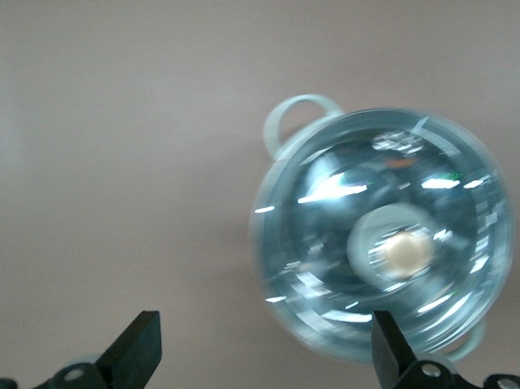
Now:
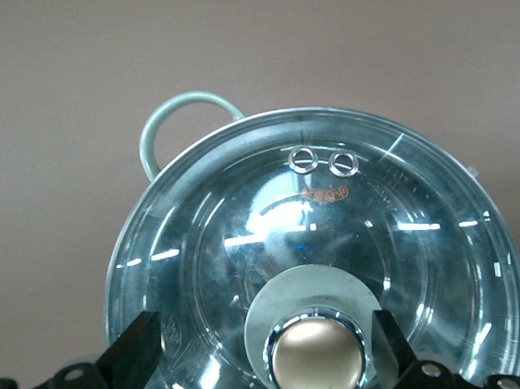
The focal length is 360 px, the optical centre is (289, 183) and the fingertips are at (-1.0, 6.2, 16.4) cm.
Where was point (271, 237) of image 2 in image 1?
[366, 188]
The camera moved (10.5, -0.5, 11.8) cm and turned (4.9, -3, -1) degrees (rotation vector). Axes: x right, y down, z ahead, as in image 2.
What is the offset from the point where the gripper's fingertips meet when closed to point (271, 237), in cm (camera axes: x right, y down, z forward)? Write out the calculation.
In image 1: (366, 188)
Lens distortion: small
Without the rotation = (366, 188) rotated by (-4.9, 3, 1) degrees = (386, 221)
Parallax in x = 386 - 271 = 115 px
Pixels from centre = 386 - 289 = 97 px
Depth = (focal length * move right - pixels from centre * move ahead) / parallax = (360 * 10.5 - 97 * 11.8) / 115 = (3780 - 1144.6) / 115 = 2635.4 / 115 = 22.9 cm
Right of the camera = (x - centre x) * depth / focal length = (271 - 289) * 22.9 / 360 = -1.1 cm
Down from the camera = (y - centre y) * depth / focal length = (237 - 183) * 22.9 / 360 = 3.4 cm
Offset = (right, down, depth) - fingertips = (-1.1, 3.4, 22.9) - (-1.0, 6.2, 16.4) = (-0.1, -2.8, 6.5) cm
Between the fingers? no
